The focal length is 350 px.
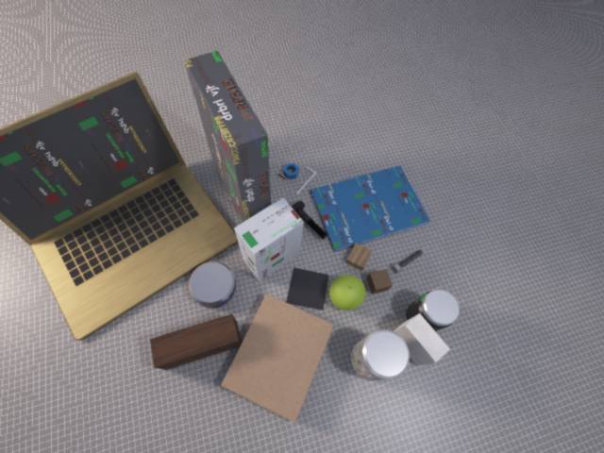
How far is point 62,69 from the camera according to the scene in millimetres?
916

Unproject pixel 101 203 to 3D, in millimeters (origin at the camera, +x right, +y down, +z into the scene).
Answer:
(-417, -48, 736)

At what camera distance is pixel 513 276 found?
73.9cm

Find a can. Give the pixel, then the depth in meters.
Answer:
[212,284], 0.662 meters

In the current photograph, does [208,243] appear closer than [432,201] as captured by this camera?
Yes

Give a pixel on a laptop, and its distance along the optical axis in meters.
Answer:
(106,202), 0.742 meters

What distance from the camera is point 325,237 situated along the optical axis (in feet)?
2.407

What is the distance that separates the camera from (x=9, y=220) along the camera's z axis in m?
0.656

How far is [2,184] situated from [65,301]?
232mm

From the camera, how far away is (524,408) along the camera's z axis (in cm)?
63.3

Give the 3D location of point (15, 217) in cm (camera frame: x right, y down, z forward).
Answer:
(-53.2, -1.7, 65.9)

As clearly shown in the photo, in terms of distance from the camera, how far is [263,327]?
636mm

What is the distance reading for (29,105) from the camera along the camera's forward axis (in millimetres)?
861

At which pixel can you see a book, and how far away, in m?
[368,208], 0.776 m

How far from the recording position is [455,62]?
3.304 feet

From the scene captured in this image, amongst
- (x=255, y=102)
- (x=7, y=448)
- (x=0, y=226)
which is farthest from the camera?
(x=255, y=102)

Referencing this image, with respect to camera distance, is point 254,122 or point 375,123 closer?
point 254,122

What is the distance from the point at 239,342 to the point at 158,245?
0.871 feet

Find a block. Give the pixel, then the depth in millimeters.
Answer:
[195,343], 584 millimeters

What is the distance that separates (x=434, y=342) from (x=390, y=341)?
0.273 ft

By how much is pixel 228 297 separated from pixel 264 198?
19.9 centimetres
